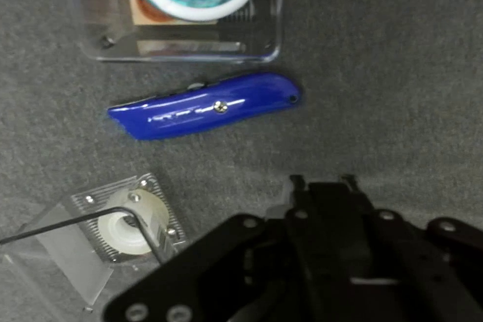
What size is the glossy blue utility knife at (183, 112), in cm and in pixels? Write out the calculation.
Real size ≈ 13.3 cm
Edges: (123, 127), (296, 85)
Apparent size = √((296 − 123)² + (127 − 85)²) = 178 px
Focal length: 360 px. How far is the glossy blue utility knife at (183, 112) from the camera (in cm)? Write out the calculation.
Depth = focal length × real size ÷ apparent size = 360 × 13.3 ÷ 178 = 26.9 cm
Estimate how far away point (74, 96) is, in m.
0.270
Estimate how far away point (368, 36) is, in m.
0.251
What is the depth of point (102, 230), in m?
0.295
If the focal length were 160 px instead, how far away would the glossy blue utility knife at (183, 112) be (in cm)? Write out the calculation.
Depth = focal length × real size ÷ apparent size = 160 × 13.3 ÷ 178 = 12.0 cm
